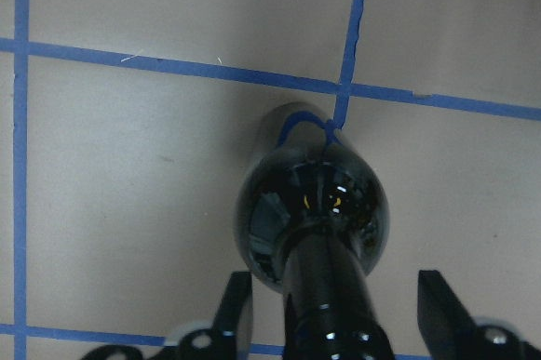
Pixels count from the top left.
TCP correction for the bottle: left 1cm and up 3cm
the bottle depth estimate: 17cm
